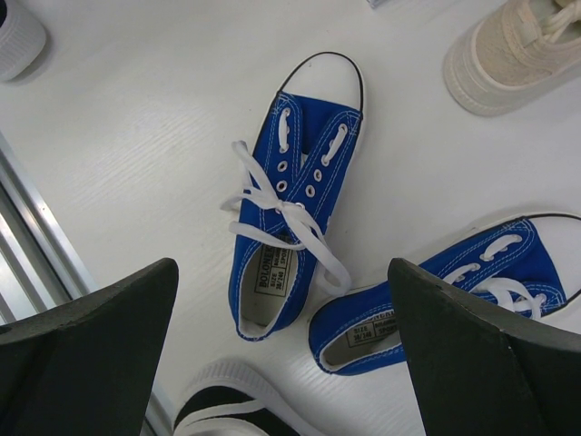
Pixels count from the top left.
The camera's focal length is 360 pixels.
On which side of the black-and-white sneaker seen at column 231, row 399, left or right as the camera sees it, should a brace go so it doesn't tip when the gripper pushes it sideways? Left
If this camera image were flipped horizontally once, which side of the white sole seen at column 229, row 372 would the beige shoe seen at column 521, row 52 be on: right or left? Left
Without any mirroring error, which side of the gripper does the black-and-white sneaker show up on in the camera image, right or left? Left
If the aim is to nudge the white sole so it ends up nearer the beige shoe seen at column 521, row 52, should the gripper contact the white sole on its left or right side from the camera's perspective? Left
